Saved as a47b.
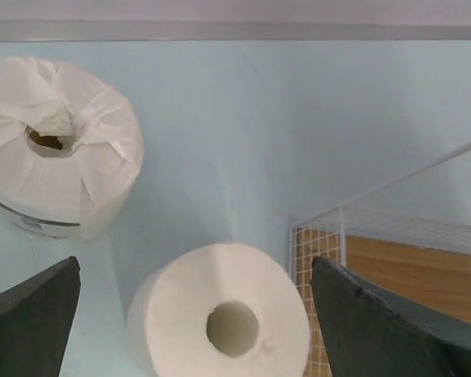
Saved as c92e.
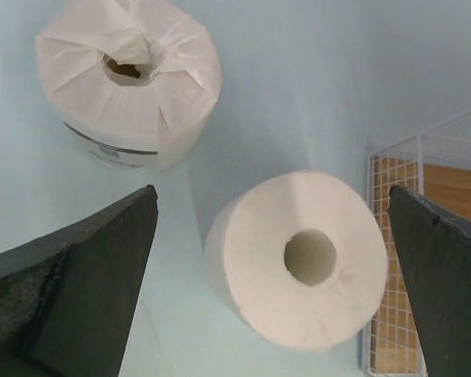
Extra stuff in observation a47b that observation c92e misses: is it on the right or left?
Right.

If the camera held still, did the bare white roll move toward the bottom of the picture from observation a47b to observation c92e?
No.

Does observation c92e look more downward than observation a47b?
Yes.

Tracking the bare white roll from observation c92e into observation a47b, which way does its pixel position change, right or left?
Left.

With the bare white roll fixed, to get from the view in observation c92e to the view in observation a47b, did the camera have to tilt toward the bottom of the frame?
No.

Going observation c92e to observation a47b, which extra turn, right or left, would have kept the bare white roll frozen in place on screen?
Left.

